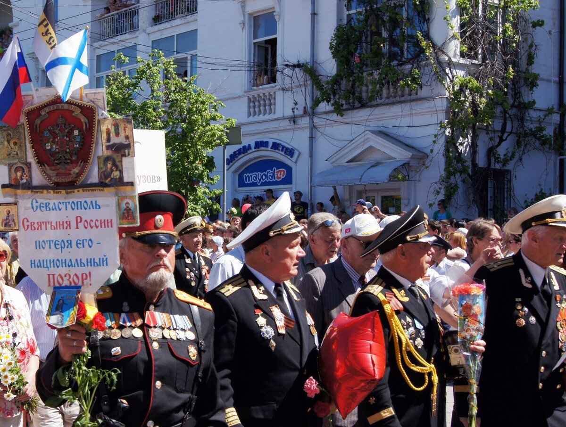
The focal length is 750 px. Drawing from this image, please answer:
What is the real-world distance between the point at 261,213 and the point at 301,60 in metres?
15.2

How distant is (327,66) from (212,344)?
1594 cm

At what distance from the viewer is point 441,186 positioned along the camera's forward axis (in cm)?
1662

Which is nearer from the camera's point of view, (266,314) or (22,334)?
(266,314)

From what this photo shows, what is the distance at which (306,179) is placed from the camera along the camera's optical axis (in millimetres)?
19422

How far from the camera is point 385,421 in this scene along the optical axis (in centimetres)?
394

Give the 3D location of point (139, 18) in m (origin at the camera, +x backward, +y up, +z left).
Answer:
(-24.41, 6.38, 4.69)

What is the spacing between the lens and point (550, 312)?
4652mm

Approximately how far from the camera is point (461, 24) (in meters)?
17.1

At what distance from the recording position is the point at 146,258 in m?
3.69

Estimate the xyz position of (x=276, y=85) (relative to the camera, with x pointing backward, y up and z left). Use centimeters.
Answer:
(-2027, 348, 17)

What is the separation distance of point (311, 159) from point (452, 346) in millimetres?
15007

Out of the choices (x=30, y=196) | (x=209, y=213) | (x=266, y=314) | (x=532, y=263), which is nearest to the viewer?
(x=30, y=196)

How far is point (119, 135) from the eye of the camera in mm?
3229

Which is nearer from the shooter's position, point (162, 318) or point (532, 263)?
point (162, 318)

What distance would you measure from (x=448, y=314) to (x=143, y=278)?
2.62 metres

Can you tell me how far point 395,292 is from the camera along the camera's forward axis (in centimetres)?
432

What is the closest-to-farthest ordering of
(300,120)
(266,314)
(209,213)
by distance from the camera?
1. (266,314)
2. (209,213)
3. (300,120)

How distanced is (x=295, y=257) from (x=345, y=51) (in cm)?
1464

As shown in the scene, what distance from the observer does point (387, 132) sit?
17.7 m

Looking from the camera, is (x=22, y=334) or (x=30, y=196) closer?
(x=30, y=196)

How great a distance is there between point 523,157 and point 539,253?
14.0m

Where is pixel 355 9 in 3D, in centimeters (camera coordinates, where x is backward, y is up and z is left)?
(-1877, 515, -182)
